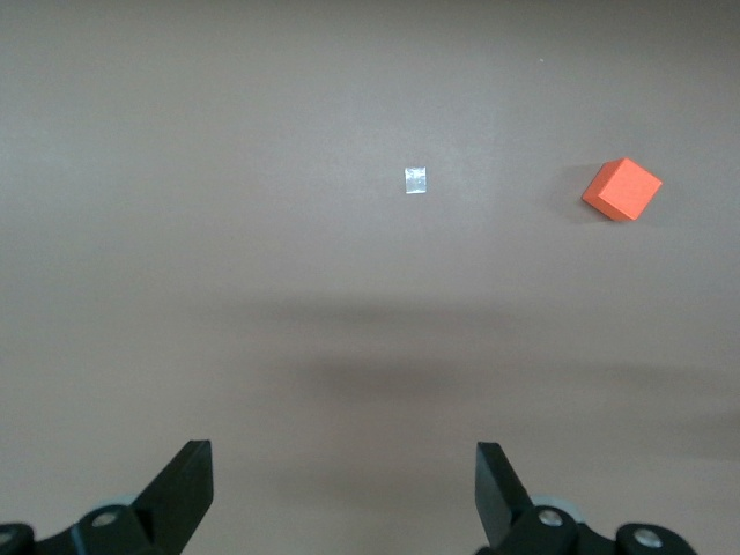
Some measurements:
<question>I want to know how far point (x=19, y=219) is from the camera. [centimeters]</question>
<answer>About 56.8 centimeters</answer>
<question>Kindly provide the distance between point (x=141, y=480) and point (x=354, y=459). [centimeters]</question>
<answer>About 29.6 centimeters</answer>
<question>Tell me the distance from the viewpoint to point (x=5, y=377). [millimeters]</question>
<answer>About 599 millimeters</answer>
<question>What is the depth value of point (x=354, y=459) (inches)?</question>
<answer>About 23.1 inches</answer>
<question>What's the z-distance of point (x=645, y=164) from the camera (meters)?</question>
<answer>About 0.516 meters</answer>
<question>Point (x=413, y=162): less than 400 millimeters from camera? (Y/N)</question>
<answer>N</answer>
